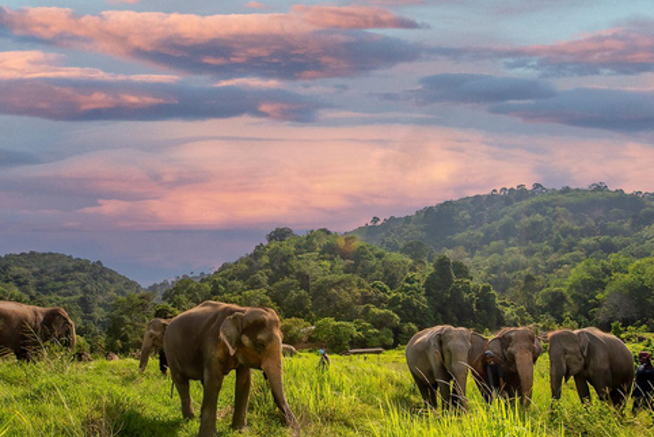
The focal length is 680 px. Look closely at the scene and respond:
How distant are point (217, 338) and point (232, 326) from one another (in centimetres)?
31

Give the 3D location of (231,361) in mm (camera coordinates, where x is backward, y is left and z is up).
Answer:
(-10708, 1507, -2266)

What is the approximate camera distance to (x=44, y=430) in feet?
25.1

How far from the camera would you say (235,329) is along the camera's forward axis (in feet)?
34.7

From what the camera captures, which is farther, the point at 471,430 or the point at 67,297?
the point at 67,297

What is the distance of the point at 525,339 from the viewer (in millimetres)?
13033

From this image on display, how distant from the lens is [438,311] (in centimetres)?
7328

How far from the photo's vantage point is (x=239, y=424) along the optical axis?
35.8 ft

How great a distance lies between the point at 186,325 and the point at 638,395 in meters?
8.23

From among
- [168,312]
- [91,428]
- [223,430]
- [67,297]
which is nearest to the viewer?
[91,428]

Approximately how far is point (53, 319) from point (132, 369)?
2.95m

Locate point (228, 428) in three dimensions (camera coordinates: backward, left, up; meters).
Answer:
(-11.00, 1.60, -3.42)

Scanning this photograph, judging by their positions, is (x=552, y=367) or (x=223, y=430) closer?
(x=223, y=430)

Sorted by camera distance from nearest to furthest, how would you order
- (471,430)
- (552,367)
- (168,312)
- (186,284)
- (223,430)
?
(471,430)
(223,430)
(552,367)
(168,312)
(186,284)

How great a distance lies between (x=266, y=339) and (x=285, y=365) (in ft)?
24.2

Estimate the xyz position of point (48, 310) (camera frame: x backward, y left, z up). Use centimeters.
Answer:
(-1936, 787, -261)

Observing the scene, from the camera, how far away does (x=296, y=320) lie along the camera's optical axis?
4698 centimetres

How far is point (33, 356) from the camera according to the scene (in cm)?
1577

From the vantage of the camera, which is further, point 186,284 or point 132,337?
point 186,284

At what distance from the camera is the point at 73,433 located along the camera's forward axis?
23.8 ft

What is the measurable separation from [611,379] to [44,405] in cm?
1035

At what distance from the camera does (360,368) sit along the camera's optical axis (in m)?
20.0

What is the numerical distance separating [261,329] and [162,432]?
2.13 meters
